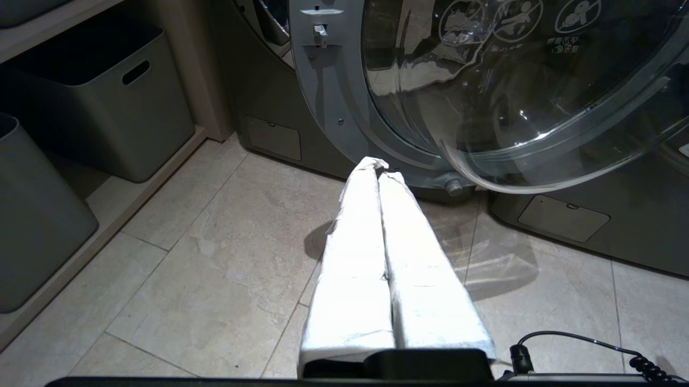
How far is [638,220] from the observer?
0.749m

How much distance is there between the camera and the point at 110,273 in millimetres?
803

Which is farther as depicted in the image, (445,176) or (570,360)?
(570,360)

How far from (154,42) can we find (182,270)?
0.511 m

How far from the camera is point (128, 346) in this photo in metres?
0.706

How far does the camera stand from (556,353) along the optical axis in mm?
723

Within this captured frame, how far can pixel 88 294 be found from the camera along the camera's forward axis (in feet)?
2.535

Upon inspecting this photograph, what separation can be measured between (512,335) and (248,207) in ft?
2.238

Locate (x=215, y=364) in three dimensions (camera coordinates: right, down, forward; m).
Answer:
(-0.249, 0.327, 0.690)

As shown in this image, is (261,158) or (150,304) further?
(261,158)

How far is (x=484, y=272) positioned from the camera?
0.834 m

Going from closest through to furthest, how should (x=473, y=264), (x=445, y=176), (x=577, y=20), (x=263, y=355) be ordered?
(x=577, y=20) < (x=445, y=176) < (x=263, y=355) < (x=473, y=264)

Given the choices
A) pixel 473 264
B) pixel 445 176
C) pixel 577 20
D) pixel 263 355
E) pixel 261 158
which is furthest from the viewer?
pixel 261 158

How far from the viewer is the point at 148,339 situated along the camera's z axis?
715 mm

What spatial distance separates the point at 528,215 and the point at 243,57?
75.6 cm

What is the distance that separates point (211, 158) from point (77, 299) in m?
0.467

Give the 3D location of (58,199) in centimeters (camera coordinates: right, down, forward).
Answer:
(-56.2, 0.5, 70.0)

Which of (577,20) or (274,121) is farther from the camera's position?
(274,121)

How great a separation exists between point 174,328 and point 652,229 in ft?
3.383

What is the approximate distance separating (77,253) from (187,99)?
0.453m

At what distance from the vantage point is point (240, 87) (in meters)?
0.853

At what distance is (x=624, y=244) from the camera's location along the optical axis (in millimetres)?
812

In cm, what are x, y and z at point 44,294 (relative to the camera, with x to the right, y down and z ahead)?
(-62.0, 20.4, 73.8)
